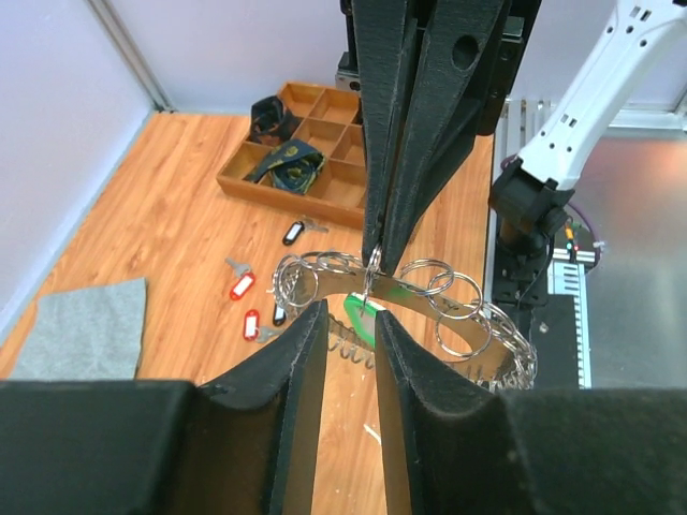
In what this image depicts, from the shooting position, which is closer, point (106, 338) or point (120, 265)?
point (106, 338)

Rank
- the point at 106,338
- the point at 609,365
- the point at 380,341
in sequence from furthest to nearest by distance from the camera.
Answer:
the point at 106,338, the point at 609,365, the point at 380,341

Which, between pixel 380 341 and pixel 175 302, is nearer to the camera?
pixel 380 341

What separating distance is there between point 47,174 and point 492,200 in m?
0.727

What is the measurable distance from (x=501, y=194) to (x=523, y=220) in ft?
0.131

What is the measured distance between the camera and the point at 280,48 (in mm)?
772

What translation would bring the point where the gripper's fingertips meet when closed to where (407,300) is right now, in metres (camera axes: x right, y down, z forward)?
(0.025, -0.002, 0.026)

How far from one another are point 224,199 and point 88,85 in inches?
13.62

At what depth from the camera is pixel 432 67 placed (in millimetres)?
134

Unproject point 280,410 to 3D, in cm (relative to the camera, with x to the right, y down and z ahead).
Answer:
(-1.1, 2.4, 6.7)

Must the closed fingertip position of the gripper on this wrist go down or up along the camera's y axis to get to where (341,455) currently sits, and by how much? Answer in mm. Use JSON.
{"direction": "down", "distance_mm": 211}

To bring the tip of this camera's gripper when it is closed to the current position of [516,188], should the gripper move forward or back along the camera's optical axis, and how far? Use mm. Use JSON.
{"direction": "forward", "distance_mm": 339}

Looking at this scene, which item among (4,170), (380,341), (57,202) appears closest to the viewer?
(380,341)

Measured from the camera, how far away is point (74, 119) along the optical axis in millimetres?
752

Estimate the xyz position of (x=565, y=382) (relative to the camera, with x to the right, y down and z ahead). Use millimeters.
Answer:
(257, 145, 498)

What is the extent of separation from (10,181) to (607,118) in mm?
835

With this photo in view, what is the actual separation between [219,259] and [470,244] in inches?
15.37

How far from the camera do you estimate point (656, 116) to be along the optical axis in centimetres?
69.2

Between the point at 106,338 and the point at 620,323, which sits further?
the point at 106,338

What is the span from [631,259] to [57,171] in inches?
36.57

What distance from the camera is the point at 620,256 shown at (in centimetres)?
57.3

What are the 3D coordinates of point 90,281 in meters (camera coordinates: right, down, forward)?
(-0.427, 0.034, 0.684)

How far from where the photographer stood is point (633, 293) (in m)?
0.543

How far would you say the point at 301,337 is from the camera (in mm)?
107

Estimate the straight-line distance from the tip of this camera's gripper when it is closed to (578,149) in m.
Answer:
0.402

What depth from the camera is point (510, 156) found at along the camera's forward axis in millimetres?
673

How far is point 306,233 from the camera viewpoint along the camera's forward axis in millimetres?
670
